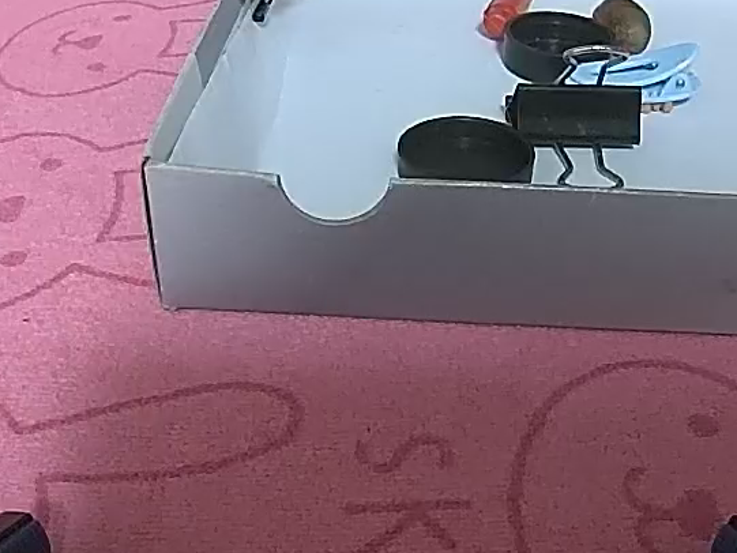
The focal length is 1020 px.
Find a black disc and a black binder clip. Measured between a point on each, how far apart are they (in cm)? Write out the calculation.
Black disc: at (462, 150), depth ≈ 25.0 cm
Black binder clip: at (578, 119), depth ≈ 25.6 cm
Offset in the image plane ≈ 3.2 cm
Depth offset = 25.6 - 25.0 = 0.6 cm
Straight-line distance = √(offset in the image plane² + depth offset²) = √(3.2² + 0.6²) = 3.3 cm
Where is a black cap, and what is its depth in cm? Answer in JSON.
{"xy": [551, 41], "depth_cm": 29.7}
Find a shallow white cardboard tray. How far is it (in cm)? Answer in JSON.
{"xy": [734, 286], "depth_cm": 19.5}
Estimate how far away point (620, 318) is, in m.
0.20
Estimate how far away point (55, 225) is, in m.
0.23
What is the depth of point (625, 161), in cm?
25.8
